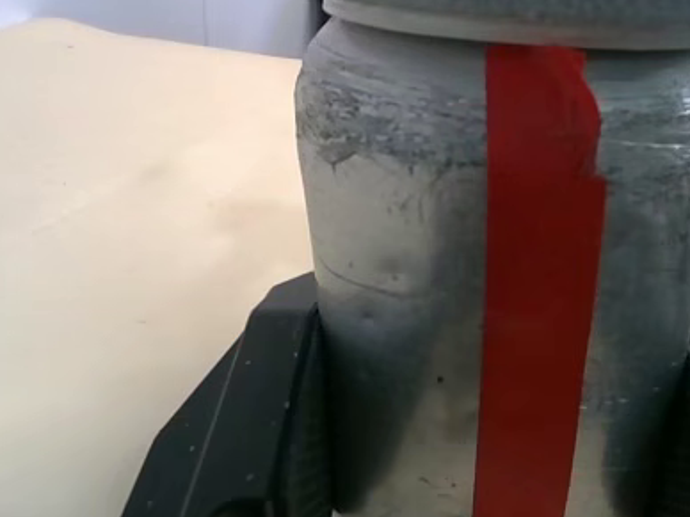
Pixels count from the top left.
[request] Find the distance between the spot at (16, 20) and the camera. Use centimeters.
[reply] Approximately 78.8 centimeters.
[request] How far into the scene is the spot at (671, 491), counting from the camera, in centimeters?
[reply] Approximately 7.1 centimeters.
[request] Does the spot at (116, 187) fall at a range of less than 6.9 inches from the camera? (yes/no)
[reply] No.
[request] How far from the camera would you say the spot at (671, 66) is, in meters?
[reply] Approximately 0.058 meters.
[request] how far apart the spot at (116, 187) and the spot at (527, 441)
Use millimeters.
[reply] Approximately 397 millimeters.
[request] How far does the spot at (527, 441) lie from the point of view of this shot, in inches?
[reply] Approximately 2.6 inches.
